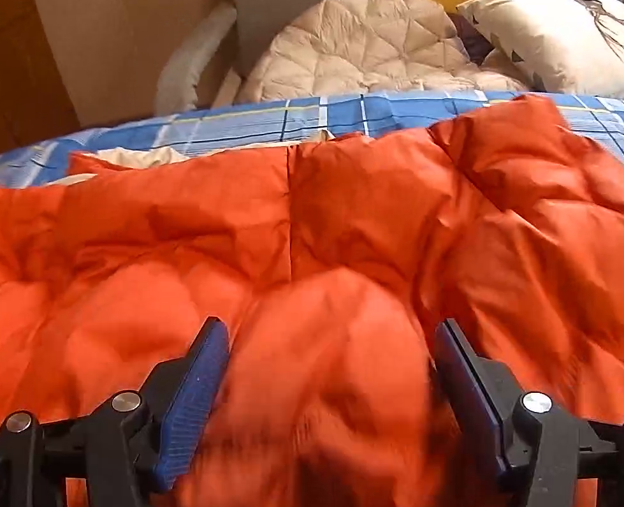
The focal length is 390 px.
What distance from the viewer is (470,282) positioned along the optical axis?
0.127 m

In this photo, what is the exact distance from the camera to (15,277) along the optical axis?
0.611 feet

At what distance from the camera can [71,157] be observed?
0.254m

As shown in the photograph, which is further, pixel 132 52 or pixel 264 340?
pixel 132 52

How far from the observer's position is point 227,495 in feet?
0.286

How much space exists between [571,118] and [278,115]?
0.311 m

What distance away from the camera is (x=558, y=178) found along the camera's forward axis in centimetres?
14.1

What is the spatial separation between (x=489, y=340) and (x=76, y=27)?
164.8 centimetres

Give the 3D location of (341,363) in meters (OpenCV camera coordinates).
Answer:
(0.008, 0.031, 0.109)

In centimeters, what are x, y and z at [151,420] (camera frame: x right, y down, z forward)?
(-3.4, 3.6, 7.3)

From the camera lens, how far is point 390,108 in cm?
35.9

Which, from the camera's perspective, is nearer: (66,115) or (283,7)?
(283,7)

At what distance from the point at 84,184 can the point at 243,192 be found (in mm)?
99

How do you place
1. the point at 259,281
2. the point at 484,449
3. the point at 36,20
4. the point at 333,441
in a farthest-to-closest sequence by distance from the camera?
the point at 36,20
the point at 259,281
the point at 333,441
the point at 484,449

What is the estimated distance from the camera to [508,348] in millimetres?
109

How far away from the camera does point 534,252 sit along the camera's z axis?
119 mm

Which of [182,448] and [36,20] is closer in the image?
[182,448]

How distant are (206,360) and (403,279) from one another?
87 millimetres

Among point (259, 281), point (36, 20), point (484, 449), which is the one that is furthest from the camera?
point (36, 20)

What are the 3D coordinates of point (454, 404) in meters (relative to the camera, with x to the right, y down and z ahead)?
(0.036, 0.039, 0.092)

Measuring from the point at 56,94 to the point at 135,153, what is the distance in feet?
4.749

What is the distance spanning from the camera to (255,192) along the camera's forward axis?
0.177 m

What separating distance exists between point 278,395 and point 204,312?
5.1 cm
